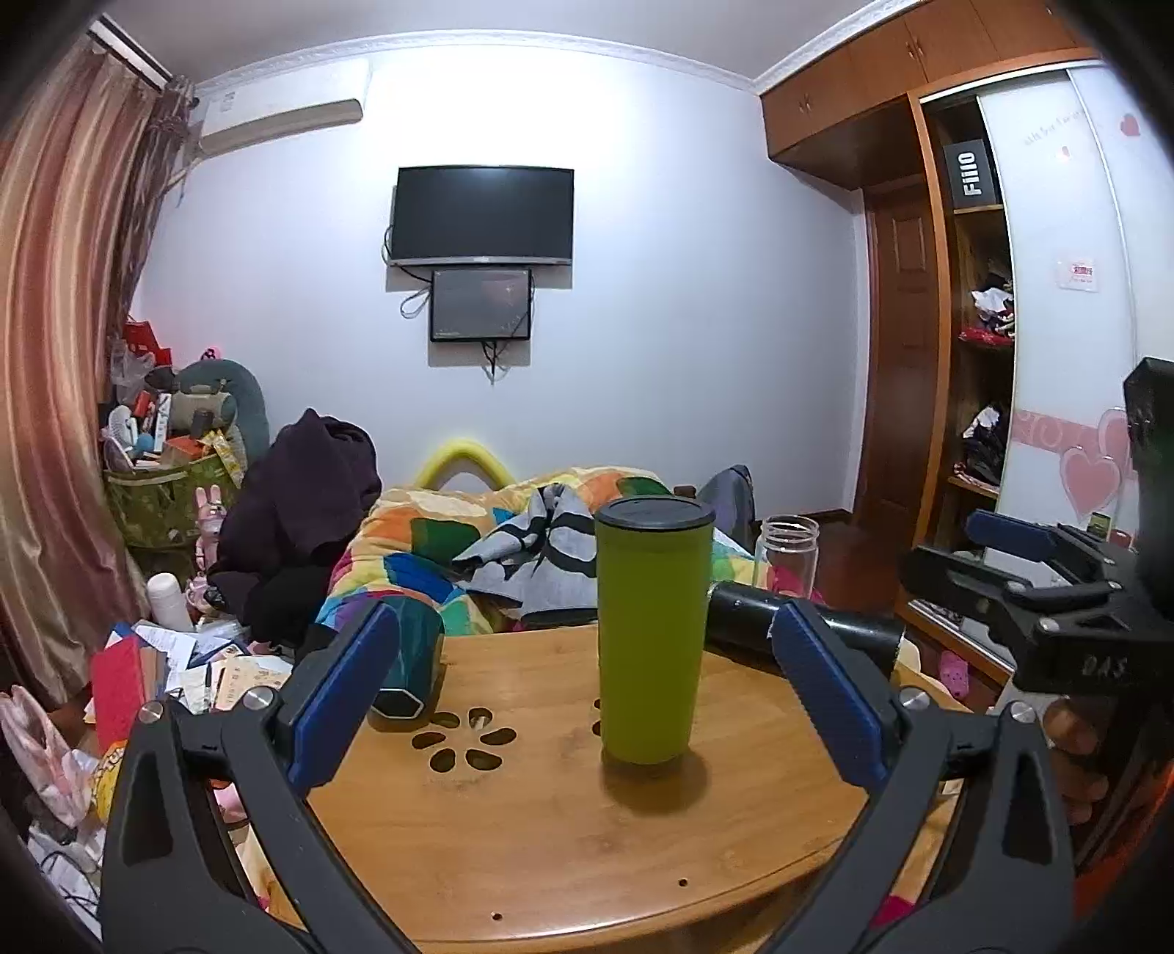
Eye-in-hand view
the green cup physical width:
6cm
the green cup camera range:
23cm
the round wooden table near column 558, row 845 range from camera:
20cm
